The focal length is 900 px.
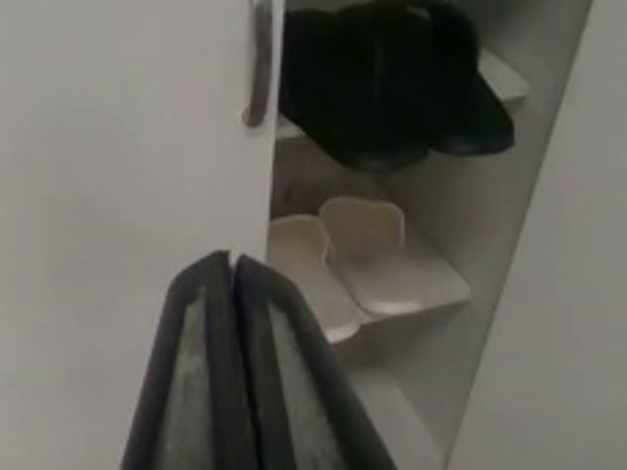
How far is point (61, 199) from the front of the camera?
46.5 centimetres

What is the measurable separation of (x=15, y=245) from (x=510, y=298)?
390mm

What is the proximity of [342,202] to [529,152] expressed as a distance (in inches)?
6.89

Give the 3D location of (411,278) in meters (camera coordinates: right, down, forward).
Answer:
(0.078, 0.038, 0.784)

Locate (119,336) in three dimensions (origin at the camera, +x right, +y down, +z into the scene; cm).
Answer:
(-11.9, 6.2, 54.0)

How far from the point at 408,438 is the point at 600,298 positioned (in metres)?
0.289

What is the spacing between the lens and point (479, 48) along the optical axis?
71.5 cm

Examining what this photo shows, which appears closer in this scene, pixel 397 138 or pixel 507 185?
pixel 397 138

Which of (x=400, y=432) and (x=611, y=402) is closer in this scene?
(x=611, y=402)

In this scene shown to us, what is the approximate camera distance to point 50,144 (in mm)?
444

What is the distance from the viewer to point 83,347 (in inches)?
21.02

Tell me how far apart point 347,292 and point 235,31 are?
13.42 inches

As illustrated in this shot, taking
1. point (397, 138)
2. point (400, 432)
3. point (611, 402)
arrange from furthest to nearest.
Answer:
1. point (400, 432)
2. point (611, 402)
3. point (397, 138)

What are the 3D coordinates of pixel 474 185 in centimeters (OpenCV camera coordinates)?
(12.2, -3.7, 75.7)

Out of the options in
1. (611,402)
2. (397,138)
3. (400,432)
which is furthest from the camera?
(400,432)

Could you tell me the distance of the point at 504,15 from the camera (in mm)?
686

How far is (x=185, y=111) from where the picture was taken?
46.8cm

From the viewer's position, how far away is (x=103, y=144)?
1.501 ft

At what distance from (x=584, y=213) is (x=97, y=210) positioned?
337 millimetres

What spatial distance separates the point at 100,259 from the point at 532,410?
15.91 inches

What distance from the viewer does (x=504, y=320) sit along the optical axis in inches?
28.49

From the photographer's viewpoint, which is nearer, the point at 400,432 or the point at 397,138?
the point at 397,138

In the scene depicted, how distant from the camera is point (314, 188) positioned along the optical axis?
859 mm
